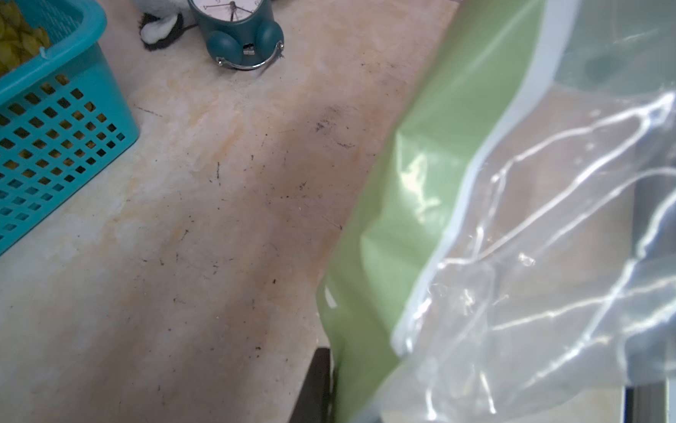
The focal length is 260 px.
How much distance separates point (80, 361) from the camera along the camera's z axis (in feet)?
0.610

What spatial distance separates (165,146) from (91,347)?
17.6 centimetres

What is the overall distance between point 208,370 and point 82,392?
8.8 cm

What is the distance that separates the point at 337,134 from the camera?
273 millimetres

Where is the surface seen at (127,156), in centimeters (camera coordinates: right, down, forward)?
(-21.5, -5.3, 25.8)

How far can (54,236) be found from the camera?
22.4 cm

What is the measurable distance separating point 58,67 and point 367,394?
0.809ft

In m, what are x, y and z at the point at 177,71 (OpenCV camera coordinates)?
(-0.193, -0.158, 0.307)

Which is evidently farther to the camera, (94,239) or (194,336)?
(94,239)

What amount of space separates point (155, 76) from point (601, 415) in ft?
1.650

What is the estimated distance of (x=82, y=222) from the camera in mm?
230

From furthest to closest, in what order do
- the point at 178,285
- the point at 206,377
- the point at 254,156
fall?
the point at 254,156 → the point at 178,285 → the point at 206,377

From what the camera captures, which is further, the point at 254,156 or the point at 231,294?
the point at 254,156

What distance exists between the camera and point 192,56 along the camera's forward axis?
1.043 ft

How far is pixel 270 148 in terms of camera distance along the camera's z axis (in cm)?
26.5

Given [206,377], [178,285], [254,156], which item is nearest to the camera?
[206,377]

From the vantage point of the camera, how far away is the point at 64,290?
20.6cm

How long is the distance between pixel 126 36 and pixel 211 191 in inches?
10.41

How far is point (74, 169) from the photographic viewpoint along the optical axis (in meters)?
0.223

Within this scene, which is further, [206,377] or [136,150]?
[136,150]

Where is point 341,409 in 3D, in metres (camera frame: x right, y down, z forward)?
(0.001, 0.050, 0.069)

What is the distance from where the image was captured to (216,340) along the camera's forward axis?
0.193 m

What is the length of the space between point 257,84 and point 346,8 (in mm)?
174
